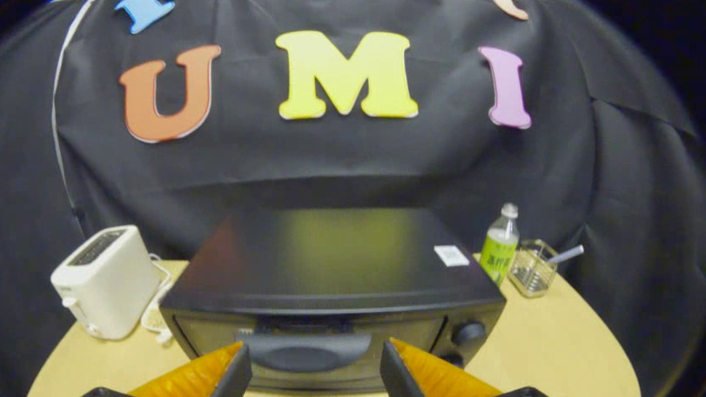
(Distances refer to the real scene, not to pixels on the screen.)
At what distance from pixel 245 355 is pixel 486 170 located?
84.2 centimetres

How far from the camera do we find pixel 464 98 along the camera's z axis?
2.334 feet

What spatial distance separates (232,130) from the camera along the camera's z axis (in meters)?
0.650

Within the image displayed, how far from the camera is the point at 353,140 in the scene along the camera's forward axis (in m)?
0.706

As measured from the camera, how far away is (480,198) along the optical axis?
2.606ft

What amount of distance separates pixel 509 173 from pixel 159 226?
111.5 centimetres

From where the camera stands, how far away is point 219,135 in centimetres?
64.6

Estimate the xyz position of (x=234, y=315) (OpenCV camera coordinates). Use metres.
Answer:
(-0.086, 0.097, 0.167)

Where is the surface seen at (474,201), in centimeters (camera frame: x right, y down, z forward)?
(38.0, -0.3, 79.3)

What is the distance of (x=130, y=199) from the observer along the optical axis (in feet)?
2.030

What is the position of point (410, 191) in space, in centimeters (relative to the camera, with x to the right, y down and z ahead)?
(16.1, -2.6, 75.6)

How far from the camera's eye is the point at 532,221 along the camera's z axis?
84.5cm

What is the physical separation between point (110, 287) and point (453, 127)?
90.2cm

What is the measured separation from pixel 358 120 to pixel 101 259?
0.672m

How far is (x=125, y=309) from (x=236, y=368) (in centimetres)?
39.5

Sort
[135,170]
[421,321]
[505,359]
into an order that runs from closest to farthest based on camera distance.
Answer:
[421,321] < [505,359] < [135,170]

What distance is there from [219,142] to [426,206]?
61.0 centimetres

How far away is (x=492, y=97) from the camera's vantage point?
0.715 metres

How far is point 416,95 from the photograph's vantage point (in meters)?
0.704

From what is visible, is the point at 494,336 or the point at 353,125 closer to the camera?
the point at 494,336

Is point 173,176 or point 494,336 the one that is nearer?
point 494,336

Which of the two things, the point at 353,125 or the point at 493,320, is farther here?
the point at 353,125

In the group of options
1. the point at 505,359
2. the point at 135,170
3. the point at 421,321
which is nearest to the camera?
the point at 421,321
